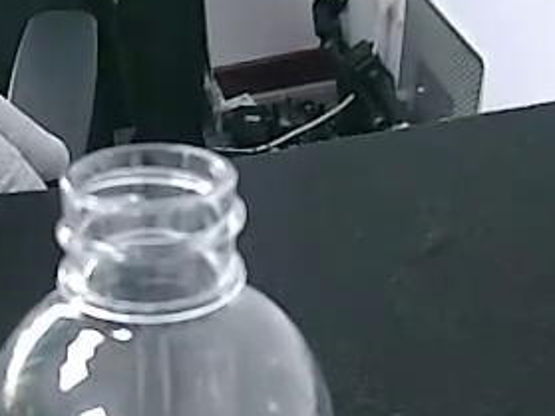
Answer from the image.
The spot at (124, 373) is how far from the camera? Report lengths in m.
0.097 metres.
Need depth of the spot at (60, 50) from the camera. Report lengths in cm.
69.0 centimetres.
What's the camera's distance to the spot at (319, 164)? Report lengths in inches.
18.2 inches.
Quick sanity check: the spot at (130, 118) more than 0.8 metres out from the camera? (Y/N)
Y.
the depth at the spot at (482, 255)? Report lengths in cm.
40.1 centimetres.
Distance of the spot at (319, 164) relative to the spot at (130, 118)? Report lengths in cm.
60.2 centimetres.
